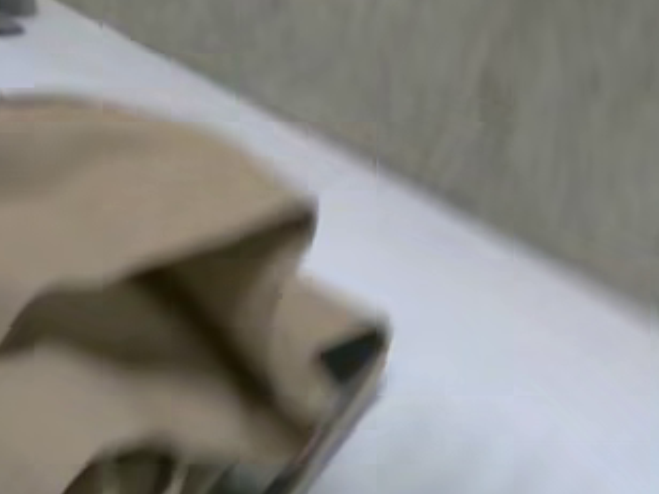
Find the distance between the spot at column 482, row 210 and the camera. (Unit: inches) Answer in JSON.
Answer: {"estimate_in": 28.3}
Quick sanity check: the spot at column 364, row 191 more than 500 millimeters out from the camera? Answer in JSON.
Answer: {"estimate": true}
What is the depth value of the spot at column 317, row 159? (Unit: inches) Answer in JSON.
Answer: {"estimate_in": 29.0}
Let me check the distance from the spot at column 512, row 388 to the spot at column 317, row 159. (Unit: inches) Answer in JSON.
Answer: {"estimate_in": 12.6}
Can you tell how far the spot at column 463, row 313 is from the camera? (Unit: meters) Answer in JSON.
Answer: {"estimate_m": 0.551}
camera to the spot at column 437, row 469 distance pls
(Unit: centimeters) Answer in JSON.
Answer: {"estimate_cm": 38.8}
